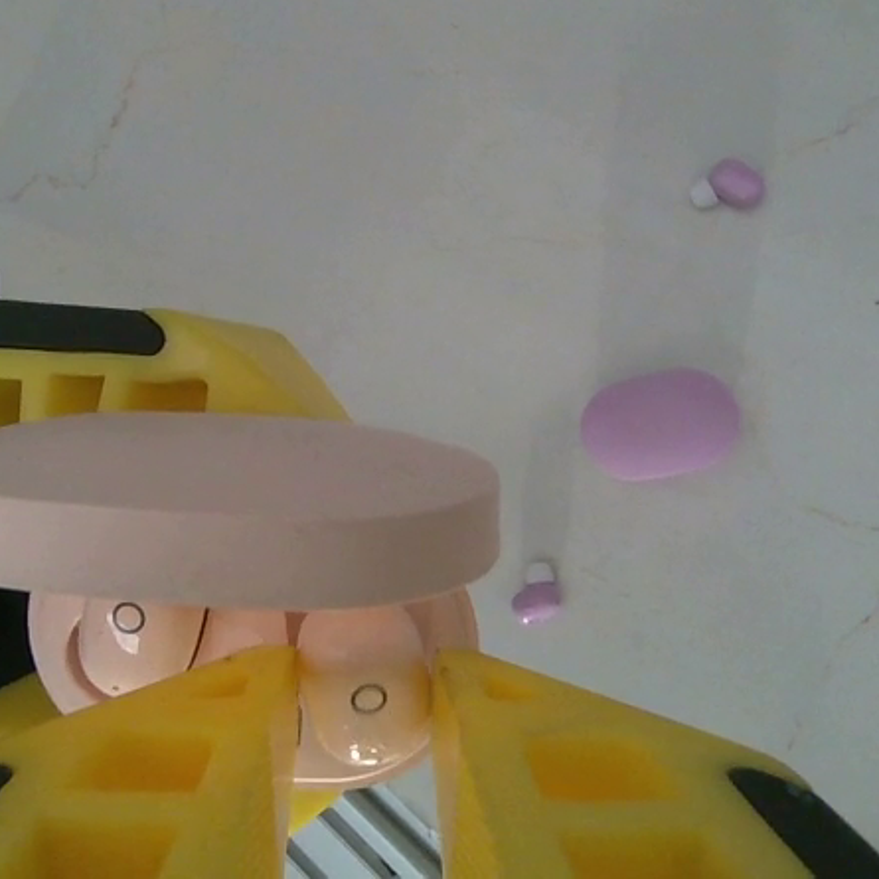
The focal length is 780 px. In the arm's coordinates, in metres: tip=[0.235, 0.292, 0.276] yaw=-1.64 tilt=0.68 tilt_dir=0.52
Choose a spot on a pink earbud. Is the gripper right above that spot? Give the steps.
Pink earbud: pixel (372, 712)
Going straight down, the gripper lands at: (364, 682)
Gap right in the picture ≈ 0.003 m
Gap up in the picture ≈ -0.002 m
Picture right, in the arm's axes = (cos(yaw), sin(yaw)) = (cos(-1.64), sin(-1.64)) = (-0.069, -0.998)
Picture up, in the arm's axes = (-sin(yaw), cos(yaw)) = (0.998, -0.069)
Move = gap right * picture right + gap up * picture up = 0.003 * (-0.069, -0.998) + (-0.002) * (0.998, -0.069) = (-0.002, -0.003) m
Goal = tip + move = (0.235, 0.292) + (-0.002, -0.003) = (0.233, 0.289) m
Length of the move = sqrt((-0.002)^2 + (-0.003)^2) = 0.004 m
Lined up (within 0.02 m)? 0.004 < 0.02, so yes
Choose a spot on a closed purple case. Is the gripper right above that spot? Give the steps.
Closed purple case: pixel (658, 423)
Going straight down, the gripper lands at: (364, 682)
Gap right in the picture ≈ 0.019 m
Gap up in the picture ≈ 0.044 m
Picture right, in the arm's axes = (cos(yaw), sin(yaw)) = (cos(-1.64), sin(-1.64)) = (-0.069, -0.998)
Picture up, in the arm's axes = (-sin(yaw), cos(yaw)) = (0.998, -0.069)
Move = gap right * picture right + gap up * picture up = 0.019 * (-0.069, -0.998) + 0.044 * (0.998, -0.069) = (0.043, -0.022) m
Goal = tip + move = (0.235, 0.292) + (0.043, -0.022) = (0.278, 0.270) m
Length of the move = sqrt(0.043^2 + (-0.022)^2) = 0.048 m
Lined up (within 0.02 m)? 0.048 >= 0.02, so no
